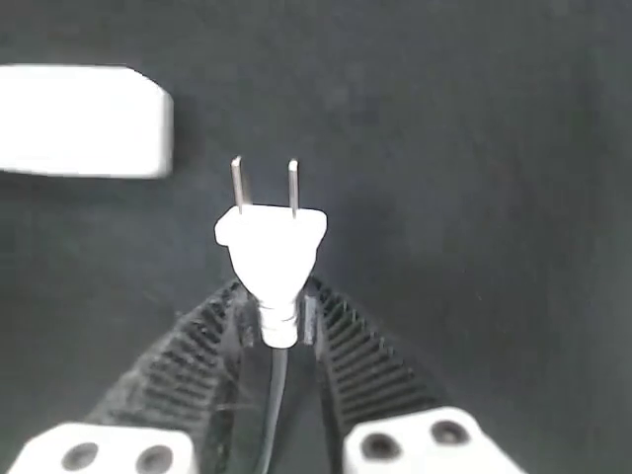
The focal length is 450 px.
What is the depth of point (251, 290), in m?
0.118
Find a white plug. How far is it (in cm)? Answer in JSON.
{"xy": [272, 246], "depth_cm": 11.4}
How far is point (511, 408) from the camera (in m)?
0.181
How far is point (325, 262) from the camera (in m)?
0.164
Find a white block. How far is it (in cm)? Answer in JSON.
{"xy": [78, 118], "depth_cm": 13.0}
